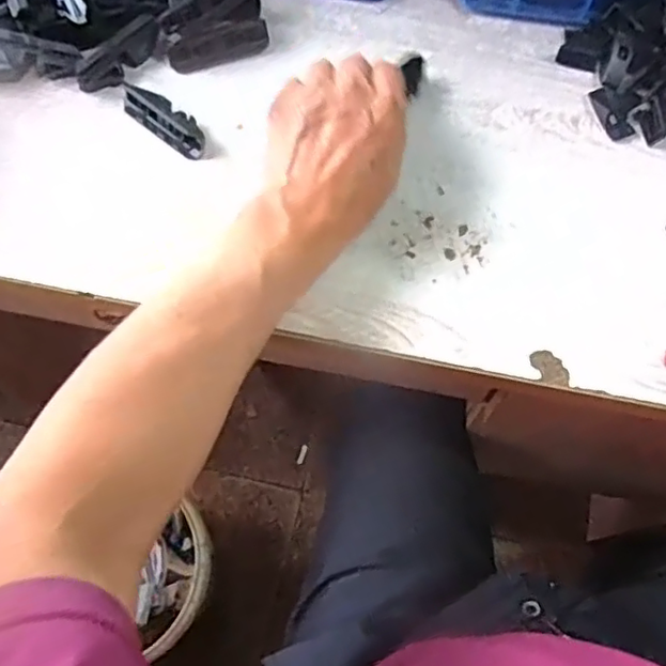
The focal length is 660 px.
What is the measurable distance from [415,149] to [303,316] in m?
0.145

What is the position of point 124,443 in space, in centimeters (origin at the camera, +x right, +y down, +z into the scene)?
(-9.8, 5.2, 30.7)

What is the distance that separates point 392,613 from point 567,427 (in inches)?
13.45

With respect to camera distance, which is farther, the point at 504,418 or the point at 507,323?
the point at 504,418

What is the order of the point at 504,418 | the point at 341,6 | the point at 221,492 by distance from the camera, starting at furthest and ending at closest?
1. the point at 221,492
2. the point at 504,418
3. the point at 341,6

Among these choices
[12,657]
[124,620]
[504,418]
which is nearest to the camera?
[12,657]

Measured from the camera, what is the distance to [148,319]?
346 millimetres

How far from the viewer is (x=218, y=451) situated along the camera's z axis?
1.185 m

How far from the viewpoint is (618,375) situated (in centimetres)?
40.9

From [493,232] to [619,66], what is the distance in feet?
0.534

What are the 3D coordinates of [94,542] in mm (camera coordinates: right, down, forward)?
(-105, 93, 287)

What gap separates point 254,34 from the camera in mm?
496

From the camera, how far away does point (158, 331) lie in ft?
1.111

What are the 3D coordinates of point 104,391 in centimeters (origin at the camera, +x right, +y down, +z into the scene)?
(-10.8, 2.8, 31.0)

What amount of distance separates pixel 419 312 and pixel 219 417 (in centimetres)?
14.7

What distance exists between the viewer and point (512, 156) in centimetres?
47.0

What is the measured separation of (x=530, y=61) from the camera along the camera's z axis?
0.497m

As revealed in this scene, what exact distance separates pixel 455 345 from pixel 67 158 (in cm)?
29.9

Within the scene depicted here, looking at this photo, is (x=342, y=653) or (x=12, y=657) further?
(x=342, y=653)

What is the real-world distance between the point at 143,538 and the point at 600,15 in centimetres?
47.4

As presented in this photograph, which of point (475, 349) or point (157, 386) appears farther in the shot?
point (475, 349)

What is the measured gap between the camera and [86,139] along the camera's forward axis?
1.563 ft

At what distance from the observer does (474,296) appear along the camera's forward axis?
1.401ft
